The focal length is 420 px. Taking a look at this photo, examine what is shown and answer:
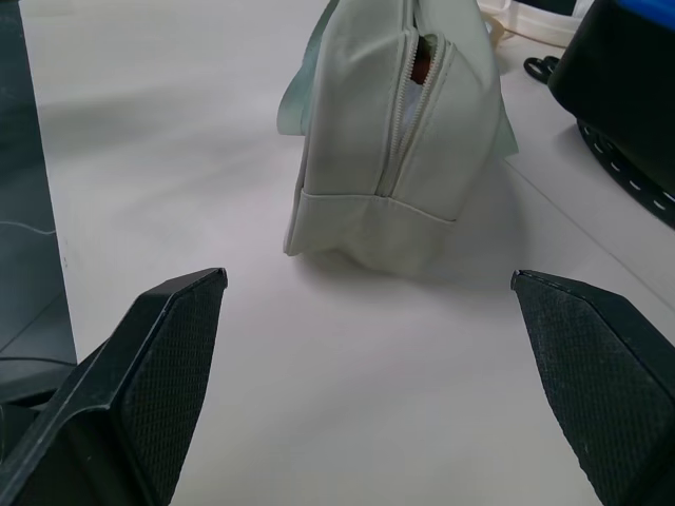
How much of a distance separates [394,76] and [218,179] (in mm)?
197

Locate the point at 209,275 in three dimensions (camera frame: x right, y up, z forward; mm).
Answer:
(-28, -5, 94)

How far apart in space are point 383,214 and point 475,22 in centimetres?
12.0

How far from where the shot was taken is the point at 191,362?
7.8 cm

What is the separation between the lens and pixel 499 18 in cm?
57.4

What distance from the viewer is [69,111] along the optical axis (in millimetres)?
400

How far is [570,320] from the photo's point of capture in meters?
0.08

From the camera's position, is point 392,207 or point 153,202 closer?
point 392,207

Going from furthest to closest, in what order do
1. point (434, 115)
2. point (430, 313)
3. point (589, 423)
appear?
point (430, 313)
point (434, 115)
point (589, 423)

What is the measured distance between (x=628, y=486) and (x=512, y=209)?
1.038ft

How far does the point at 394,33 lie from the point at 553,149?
290mm

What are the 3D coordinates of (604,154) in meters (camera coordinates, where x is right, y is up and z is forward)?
(0.255, 0.093, 0.385)

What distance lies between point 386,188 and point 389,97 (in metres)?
0.05

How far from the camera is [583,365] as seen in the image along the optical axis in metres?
0.07

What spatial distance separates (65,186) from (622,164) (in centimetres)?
48.2

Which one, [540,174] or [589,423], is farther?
[540,174]

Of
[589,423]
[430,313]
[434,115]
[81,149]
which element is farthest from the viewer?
[81,149]

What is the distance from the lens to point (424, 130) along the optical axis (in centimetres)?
20.6

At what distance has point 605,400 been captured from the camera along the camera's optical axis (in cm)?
6.8

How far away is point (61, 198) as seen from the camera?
324 millimetres

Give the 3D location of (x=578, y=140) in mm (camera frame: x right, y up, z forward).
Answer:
(257, 117, 430)

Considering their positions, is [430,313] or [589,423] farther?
[430,313]

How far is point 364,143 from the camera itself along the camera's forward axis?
8.20 inches
